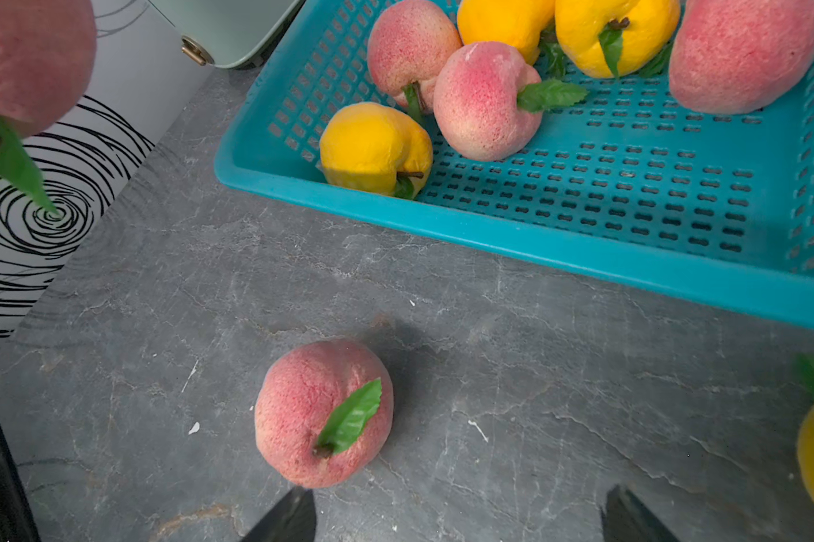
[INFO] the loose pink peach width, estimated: 0.07 meters.
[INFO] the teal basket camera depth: 0.13 meters.
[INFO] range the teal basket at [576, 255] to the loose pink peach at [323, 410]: 0.15 meters.
